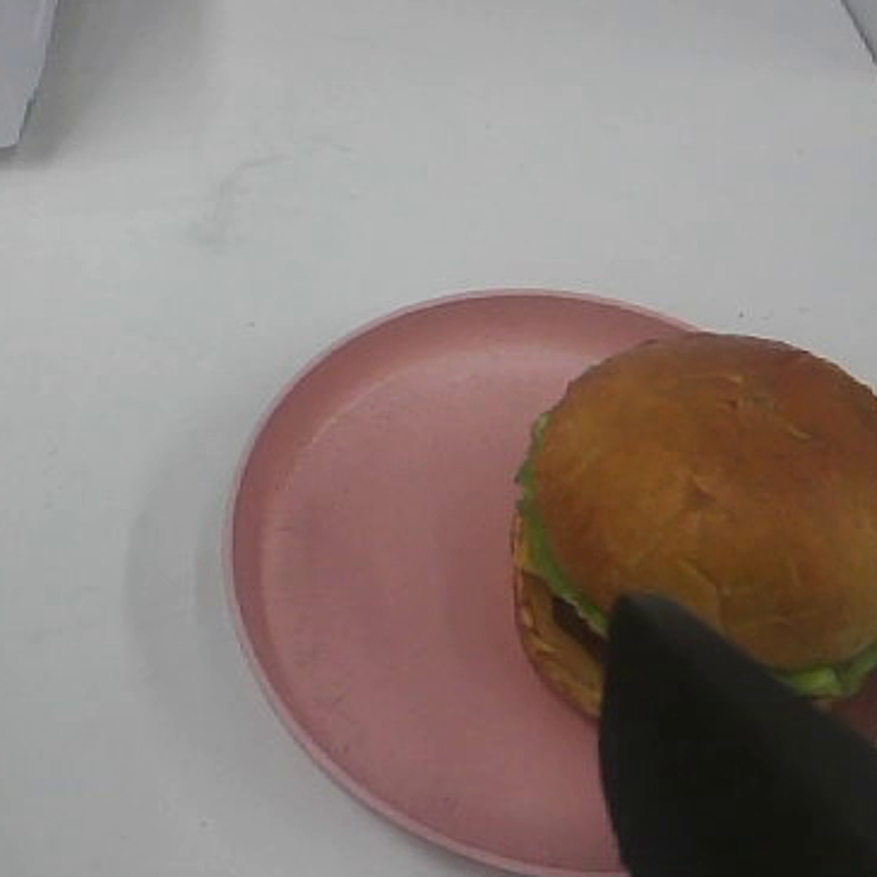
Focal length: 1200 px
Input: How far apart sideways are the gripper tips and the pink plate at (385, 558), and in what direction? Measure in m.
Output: 0.042m right to line up with the pink plate at (385, 558).
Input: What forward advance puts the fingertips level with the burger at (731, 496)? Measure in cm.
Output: Around 15.3cm forward.
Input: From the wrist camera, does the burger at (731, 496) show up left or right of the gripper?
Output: right
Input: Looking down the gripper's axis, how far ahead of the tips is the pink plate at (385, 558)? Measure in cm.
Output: 24.7cm or so.
